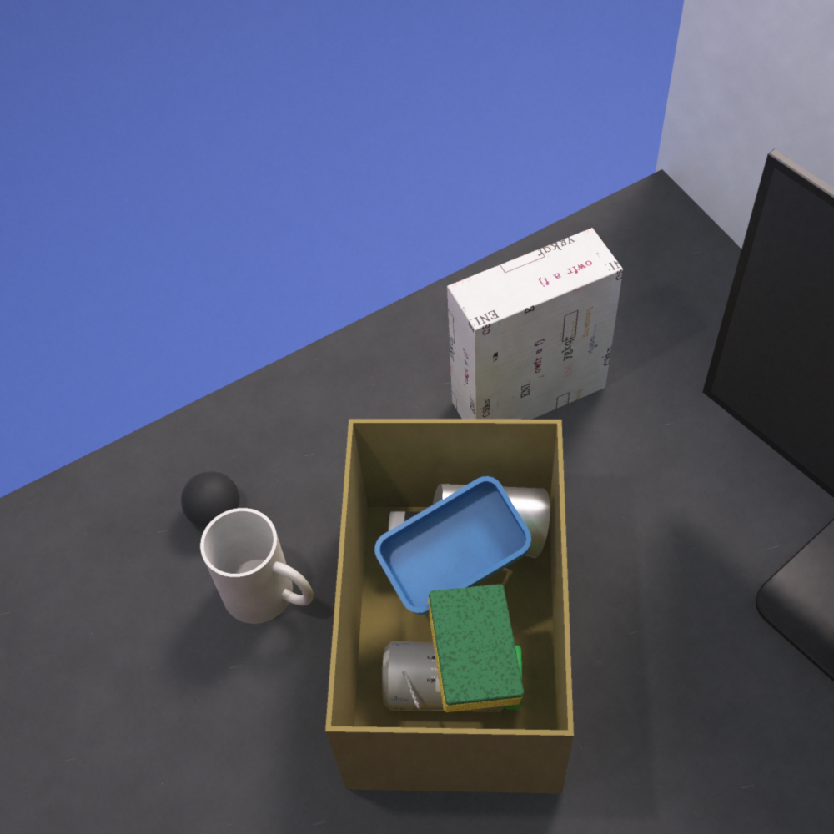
What is the distance between the camera and the sponge located at (474, 648)? Answer: 104 centimetres
I'd like the distance from the camera to the mug located at (243, 553). Answer: 122 centimetres
Can you see whether the ball located at (208, 497) or the point at (739, 316) is farther from the camera? Answer: the ball located at (208, 497)
